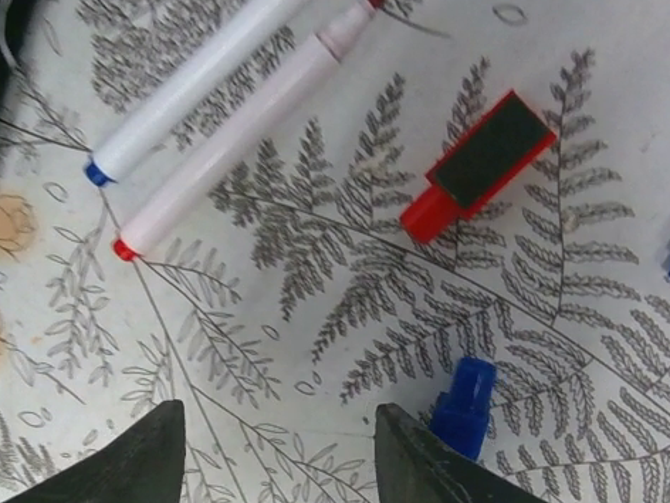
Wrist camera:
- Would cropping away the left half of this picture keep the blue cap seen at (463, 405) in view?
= yes
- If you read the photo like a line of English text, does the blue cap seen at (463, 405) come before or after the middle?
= after
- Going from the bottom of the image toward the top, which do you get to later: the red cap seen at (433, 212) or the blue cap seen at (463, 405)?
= the red cap
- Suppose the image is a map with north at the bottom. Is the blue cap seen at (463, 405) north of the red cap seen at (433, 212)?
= yes
